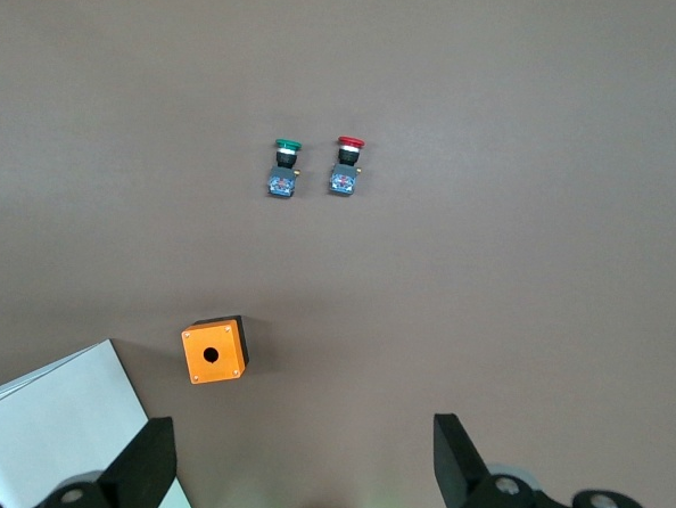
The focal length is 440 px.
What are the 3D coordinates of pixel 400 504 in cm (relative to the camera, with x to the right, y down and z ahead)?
(10.1, 40.5, 70.3)

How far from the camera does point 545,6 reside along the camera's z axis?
62.1 cm

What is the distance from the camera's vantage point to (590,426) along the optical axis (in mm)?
686

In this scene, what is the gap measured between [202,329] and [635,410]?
67.4cm

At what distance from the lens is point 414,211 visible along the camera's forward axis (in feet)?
2.147

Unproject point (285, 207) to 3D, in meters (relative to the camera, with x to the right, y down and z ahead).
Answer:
(-0.079, -0.068, 0.656)

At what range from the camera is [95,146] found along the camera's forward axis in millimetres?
650

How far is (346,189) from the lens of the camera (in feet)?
2.053

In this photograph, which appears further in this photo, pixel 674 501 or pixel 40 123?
pixel 674 501

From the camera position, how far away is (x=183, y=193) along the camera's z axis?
0.656 m

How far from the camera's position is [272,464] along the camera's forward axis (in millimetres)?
699

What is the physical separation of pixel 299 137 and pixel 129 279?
0.339 meters

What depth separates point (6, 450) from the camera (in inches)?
16.89

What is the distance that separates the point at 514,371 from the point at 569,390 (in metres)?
0.091

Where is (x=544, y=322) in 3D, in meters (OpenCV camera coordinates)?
(0.315, 0.105, 0.669)

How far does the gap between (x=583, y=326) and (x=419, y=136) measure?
0.381m

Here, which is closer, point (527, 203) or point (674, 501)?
point (527, 203)

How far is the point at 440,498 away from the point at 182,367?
0.464 meters

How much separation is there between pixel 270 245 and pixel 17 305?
410 mm

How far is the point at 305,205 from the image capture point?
0.655m
